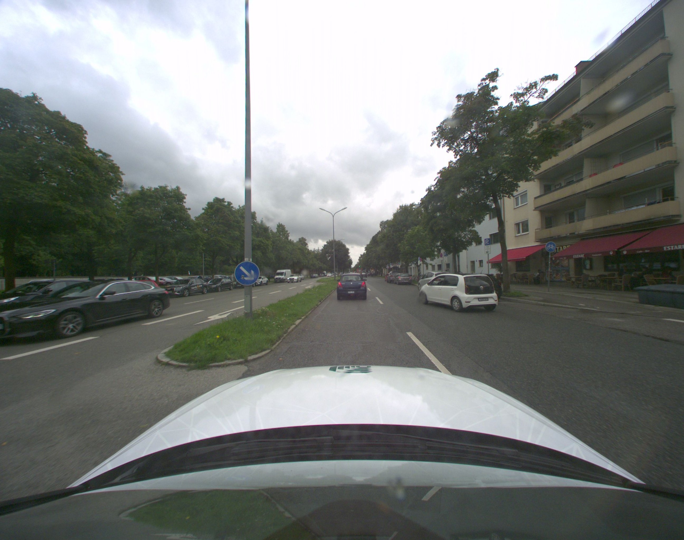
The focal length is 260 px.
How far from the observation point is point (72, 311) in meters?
7.10

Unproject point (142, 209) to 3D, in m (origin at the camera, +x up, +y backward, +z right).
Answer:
(4.37, -19.27, -15.37)

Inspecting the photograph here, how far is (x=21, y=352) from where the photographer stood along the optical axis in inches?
213

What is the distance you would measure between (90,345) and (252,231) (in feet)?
111

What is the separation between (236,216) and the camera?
32.1 meters

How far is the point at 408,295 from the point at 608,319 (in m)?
10.2

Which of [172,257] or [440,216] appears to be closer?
[440,216]

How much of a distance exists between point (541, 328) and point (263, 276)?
740 cm

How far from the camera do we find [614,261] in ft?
56.2

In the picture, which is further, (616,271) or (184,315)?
(616,271)

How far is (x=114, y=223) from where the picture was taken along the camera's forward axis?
1603cm

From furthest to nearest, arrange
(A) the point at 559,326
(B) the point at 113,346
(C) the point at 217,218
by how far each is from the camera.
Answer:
(C) the point at 217,218 → (A) the point at 559,326 → (B) the point at 113,346

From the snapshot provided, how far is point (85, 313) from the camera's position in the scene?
7.10 m

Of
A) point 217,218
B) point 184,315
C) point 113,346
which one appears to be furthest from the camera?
point 217,218

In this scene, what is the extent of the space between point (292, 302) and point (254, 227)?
99.8 ft

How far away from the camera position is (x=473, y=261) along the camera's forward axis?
34.5 metres

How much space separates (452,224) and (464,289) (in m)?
11.2

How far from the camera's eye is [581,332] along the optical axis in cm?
638

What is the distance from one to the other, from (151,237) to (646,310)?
94.2ft

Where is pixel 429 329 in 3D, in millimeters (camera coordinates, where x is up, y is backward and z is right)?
(-1592, -6776, 2194)

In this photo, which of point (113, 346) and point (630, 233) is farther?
point (630, 233)

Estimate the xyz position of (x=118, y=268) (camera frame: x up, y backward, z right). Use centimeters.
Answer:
(1, -5047, -4505)

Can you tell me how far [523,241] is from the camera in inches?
957
